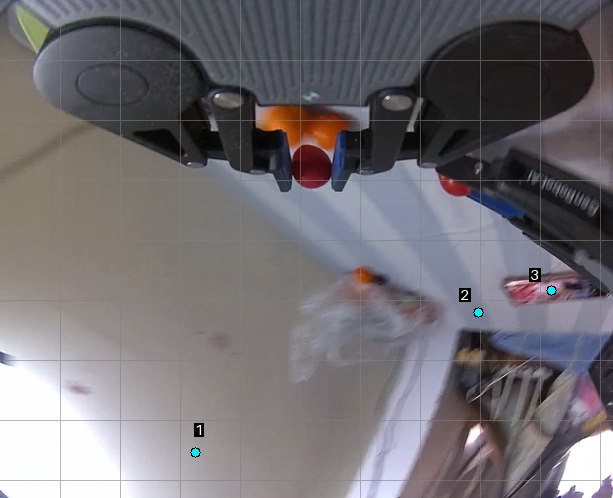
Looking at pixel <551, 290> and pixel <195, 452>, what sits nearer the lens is pixel <551, 290>.
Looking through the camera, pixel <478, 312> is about four hundred sixty-six millimetres away.
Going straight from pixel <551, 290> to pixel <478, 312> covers one hundred ninety-eight millimetres.
